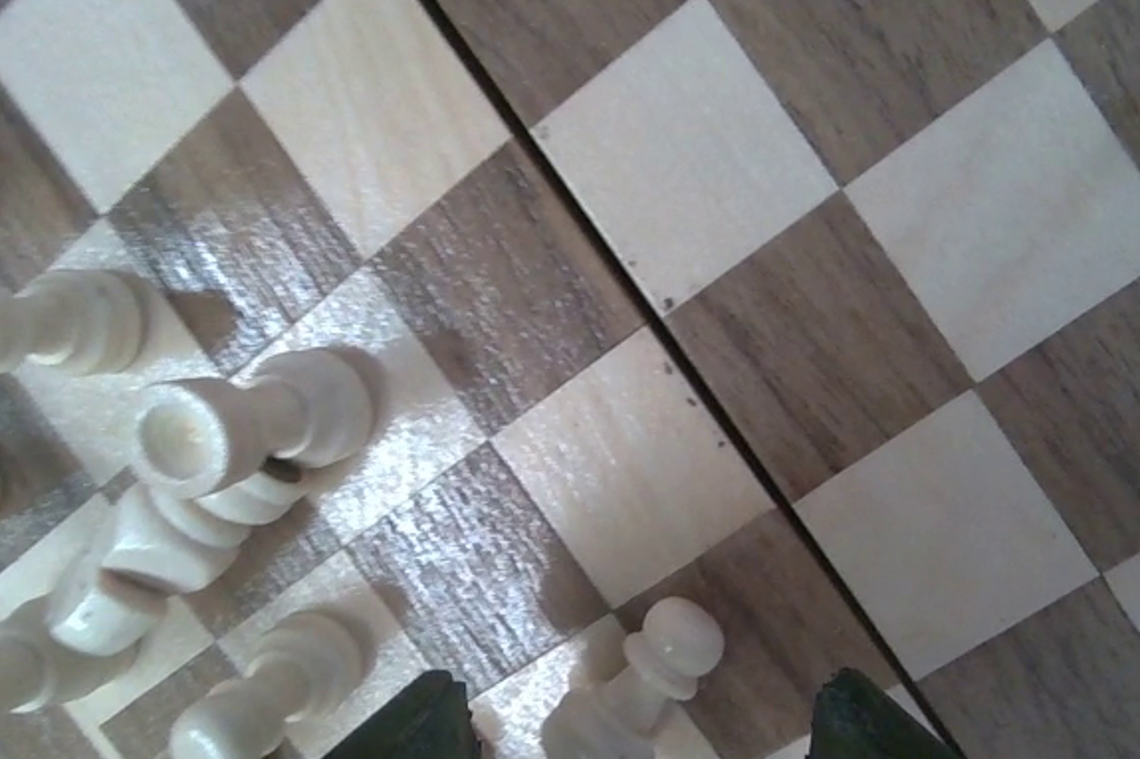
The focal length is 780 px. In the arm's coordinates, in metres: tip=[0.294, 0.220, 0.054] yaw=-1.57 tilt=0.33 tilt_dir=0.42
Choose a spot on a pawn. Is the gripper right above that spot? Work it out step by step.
Pawn: pixel (597, 738)
Going straight down, the gripper lands at: (648, 679)
Gap right in the picture ≈ -0.006 m
Gap up in the picture ≈ -0.007 m
Picture right, in the arm's axes = (cos(yaw), sin(yaw)) = (cos(-1.57), sin(-1.57)) = (0.001, -1.000)
Picture up, in the arm's axes = (-sin(yaw), cos(yaw)) = (1.000, 0.001)
Move = gap right * picture right + gap up * picture up = -0.006 * (0.001, -1.000) + (-0.007) * (1.000, 0.001) = (-0.007, 0.006) m
New position = tip + move = (0.294, 0.220) + (-0.007, 0.006) = (0.287, 0.226) m
Length of the move = sqrt((-0.007)^2 + 0.006^2) = 0.009 m
Lined up (within 0.02 m)? 0.009 < 0.02, so yes
